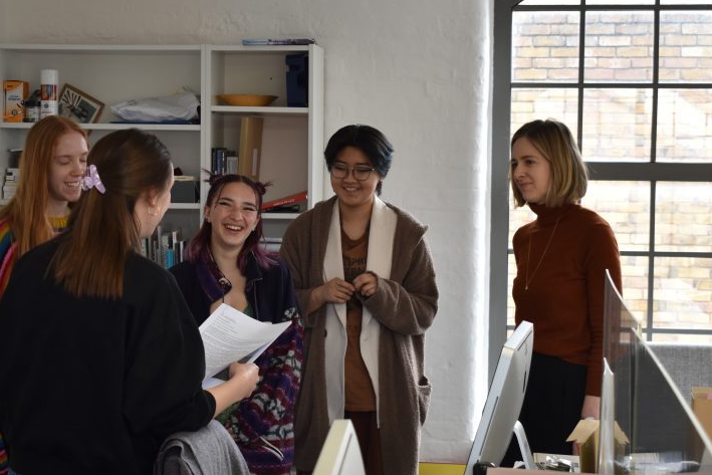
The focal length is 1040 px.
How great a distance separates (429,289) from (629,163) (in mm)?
1798

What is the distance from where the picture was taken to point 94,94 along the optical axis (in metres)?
4.53

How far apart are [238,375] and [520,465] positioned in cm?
72

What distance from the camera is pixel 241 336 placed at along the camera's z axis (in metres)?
2.42

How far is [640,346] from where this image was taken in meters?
1.62

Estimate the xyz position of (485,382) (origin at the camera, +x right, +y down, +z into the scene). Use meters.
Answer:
(0.59, 0.65, 4.69)

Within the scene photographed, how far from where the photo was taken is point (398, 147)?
14.6 feet

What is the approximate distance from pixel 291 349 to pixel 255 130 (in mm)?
1717

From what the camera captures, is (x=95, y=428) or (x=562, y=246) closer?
(x=95, y=428)

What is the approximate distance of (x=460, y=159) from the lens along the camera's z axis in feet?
14.5

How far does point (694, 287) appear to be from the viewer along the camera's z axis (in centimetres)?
488

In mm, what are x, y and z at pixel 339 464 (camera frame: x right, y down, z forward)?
(-17, 234, 1063)

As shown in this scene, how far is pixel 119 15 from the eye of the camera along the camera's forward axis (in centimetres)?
453

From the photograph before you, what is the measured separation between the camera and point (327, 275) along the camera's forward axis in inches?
135

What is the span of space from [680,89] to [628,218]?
0.63 meters

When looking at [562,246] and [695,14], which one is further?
[695,14]

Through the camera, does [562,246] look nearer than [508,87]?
Yes

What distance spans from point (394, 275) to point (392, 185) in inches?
42.9

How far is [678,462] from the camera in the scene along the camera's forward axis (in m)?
1.13

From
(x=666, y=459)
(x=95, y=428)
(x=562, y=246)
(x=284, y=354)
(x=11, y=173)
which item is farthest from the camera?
(x=11, y=173)

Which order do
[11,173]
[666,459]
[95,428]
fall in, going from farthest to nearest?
1. [11,173]
2. [95,428]
3. [666,459]

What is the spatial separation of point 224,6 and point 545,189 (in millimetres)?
1787

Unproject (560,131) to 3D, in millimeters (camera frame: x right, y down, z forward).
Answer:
(668, -346, 3413)
